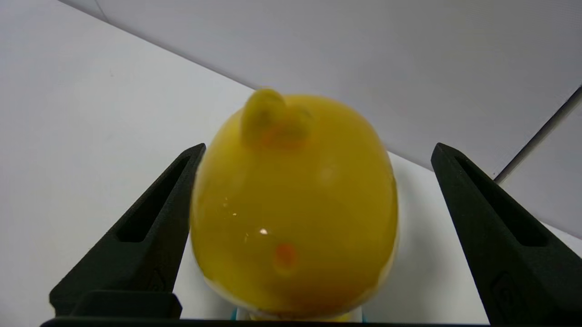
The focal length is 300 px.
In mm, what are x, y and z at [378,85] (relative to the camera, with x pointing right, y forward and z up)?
(57, 195, 54)

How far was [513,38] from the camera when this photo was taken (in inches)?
5.33

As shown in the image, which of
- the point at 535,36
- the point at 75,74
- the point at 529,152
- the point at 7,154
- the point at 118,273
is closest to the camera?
the point at 118,273

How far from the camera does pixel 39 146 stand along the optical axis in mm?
228

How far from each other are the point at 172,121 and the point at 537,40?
238 mm

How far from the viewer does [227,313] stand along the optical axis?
0.161m

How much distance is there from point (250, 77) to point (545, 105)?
0.210 metres

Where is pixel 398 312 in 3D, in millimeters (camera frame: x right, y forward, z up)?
(57, 160, -79)

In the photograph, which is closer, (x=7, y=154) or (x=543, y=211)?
(x=543, y=211)

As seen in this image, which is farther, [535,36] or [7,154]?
[7,154]

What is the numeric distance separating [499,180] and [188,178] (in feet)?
0.628

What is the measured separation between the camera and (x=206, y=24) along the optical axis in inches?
9.96

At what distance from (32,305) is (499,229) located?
0.732 ft

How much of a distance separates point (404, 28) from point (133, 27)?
0.295 metres

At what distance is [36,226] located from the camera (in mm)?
189

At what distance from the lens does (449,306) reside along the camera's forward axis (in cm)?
16.1

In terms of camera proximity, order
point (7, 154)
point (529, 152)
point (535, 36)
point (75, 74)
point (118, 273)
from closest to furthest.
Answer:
point (118, 273) → point (535, 36) → point (529, 152) → point (7, 154) → point (75, 74)

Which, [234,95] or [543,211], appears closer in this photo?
[543,211]

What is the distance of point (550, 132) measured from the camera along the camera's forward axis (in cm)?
15.4

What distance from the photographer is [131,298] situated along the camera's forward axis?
61mm

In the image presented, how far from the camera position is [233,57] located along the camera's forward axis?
262mm

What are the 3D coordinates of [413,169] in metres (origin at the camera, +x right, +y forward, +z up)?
(0.089, 0.219, -0.001)

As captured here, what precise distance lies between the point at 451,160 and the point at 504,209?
1.10 inches
